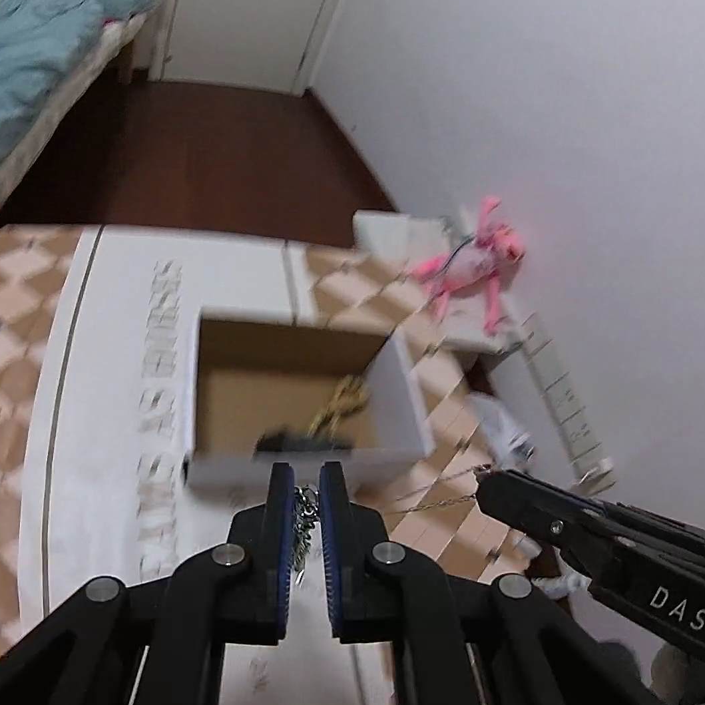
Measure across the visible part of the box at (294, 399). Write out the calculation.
Physical size ≈ 19.6 cm
Edge pixels: (190, 399), (422, 400)
Size in pixels = sqrt((422 - 190)^2 + (400 - 399)^2) = 232 px
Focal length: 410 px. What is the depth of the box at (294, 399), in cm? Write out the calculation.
Distance from the camera = focal length * physical size / size in pixels = 410 * 19.6 / 232 = 34.6 cm
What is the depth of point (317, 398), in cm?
38.2
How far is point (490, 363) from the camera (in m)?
1.019
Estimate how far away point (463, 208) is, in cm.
104.5
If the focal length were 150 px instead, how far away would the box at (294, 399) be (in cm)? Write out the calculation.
Distance from the camera = focal length * physical size / size in pixels = 150 * 19.6 / 232 = 12.7 cm
